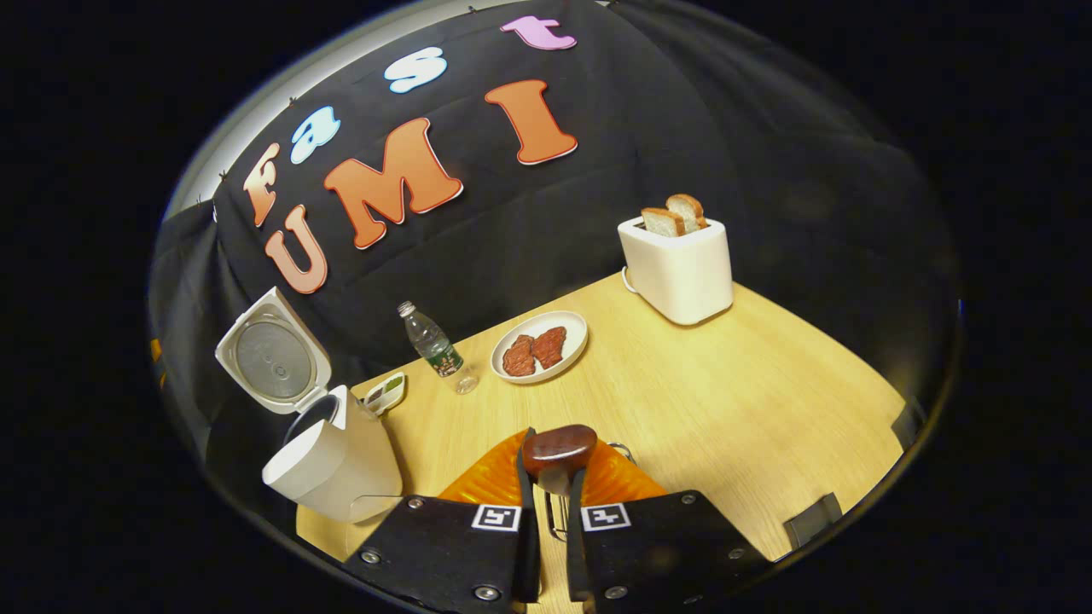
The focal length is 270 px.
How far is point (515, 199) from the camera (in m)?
0.621
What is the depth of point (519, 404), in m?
0.402
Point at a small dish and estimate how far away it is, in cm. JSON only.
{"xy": [559, 318], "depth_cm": 55.9}
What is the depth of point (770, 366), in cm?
25.3
